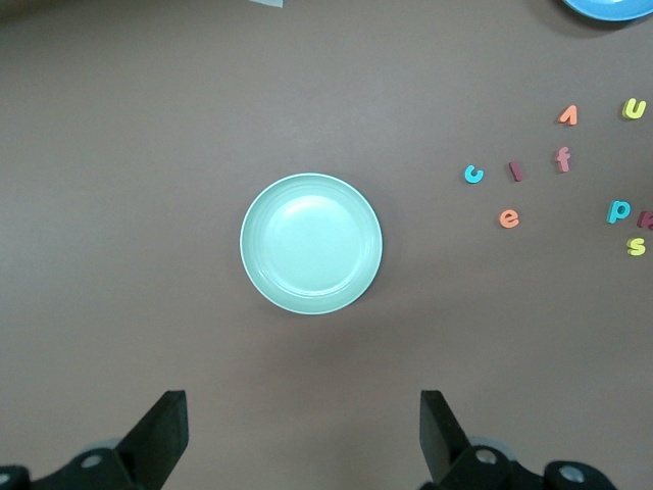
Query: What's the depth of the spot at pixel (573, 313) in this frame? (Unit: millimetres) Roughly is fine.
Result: About 569 millimeters.
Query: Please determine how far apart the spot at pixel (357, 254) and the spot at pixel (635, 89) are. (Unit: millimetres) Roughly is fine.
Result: About 432 millimeters.
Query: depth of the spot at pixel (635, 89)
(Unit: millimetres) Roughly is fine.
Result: About 525 millimeters.
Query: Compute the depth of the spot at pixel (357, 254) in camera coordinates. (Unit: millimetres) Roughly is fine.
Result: About 563 millimeters.
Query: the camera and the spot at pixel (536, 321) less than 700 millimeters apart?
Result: Yes.
